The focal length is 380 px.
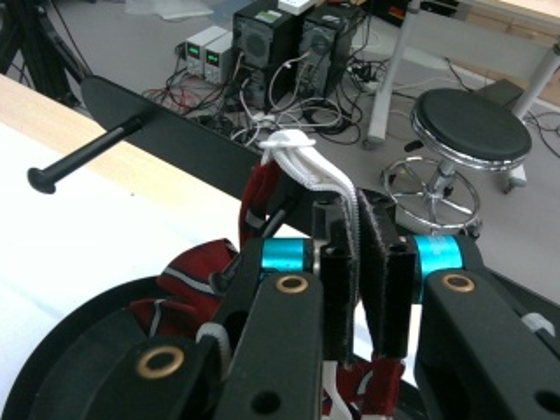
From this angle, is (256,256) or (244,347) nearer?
(244,347)

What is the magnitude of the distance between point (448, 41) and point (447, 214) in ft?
2.549

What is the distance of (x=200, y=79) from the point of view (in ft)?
5.464

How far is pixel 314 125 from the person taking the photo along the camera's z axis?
1559 millimetres

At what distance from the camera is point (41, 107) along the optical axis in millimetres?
450

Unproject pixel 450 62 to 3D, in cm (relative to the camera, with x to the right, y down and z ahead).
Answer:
(101.3, -87.8, 217.1)

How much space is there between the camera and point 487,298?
62 mm

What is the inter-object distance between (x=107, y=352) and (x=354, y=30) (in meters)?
1.696

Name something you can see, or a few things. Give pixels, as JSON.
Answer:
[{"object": "stiff white plastic hanger", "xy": [308, 165]}]

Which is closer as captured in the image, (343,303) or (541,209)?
(343,303)

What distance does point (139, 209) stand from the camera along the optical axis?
13.99 inches

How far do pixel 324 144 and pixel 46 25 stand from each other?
982 millimetres

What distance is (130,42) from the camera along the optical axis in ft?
6.087

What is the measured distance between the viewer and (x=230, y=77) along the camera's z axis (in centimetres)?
160.0

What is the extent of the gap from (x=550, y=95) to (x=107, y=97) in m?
2.613

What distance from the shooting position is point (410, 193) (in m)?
1.296

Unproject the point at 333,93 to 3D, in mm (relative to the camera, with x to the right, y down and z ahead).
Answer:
(253, -547, 1770)

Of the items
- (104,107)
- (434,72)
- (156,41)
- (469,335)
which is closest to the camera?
(469,335)
